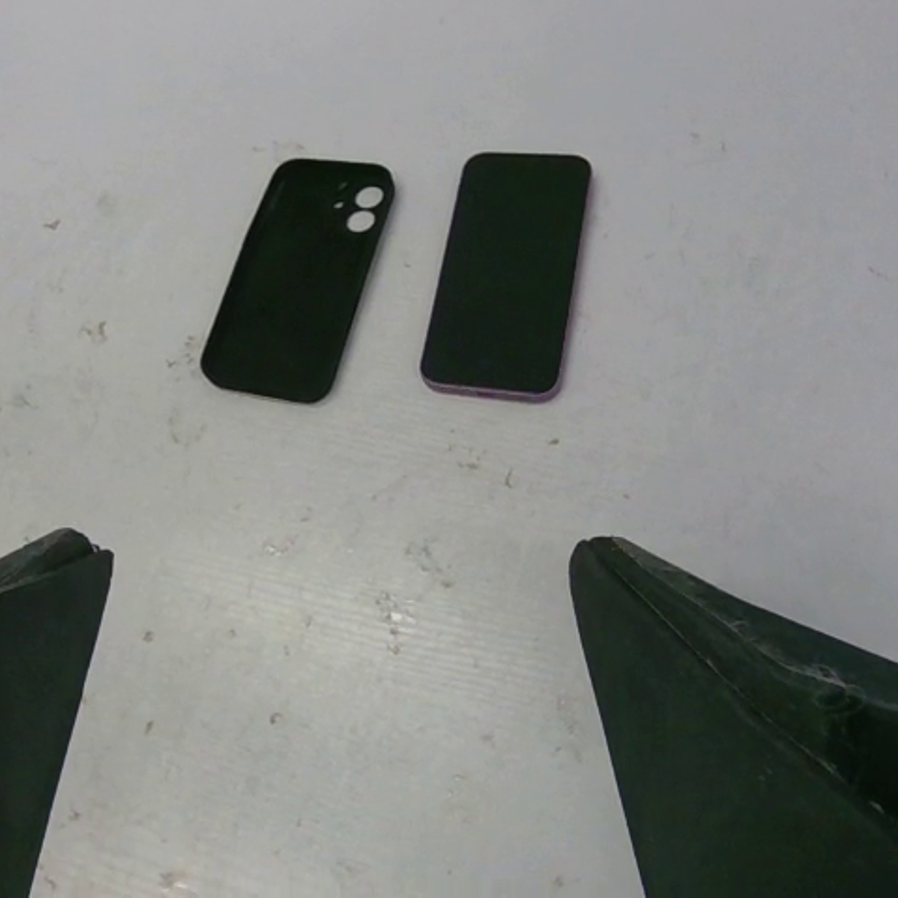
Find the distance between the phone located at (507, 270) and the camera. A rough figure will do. about 43 centimeters
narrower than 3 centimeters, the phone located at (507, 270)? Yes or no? no
